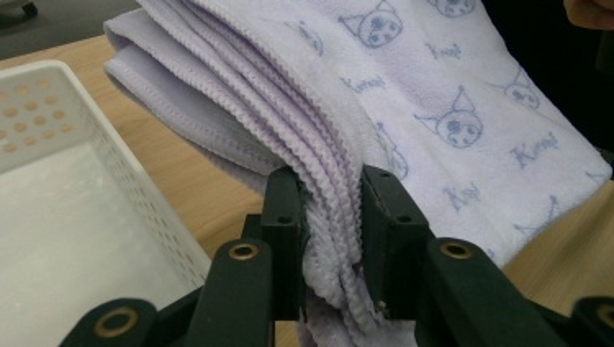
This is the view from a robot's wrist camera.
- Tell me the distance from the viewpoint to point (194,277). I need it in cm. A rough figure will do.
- ~21 centimeters
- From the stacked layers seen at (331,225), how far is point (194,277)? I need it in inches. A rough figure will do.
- ~6 inches
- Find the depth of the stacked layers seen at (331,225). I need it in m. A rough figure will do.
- ~0.09 meters
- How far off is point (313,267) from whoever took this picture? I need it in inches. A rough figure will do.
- ~3 inches
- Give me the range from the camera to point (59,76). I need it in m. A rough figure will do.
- ~0.28 meters
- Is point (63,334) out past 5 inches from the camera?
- yes
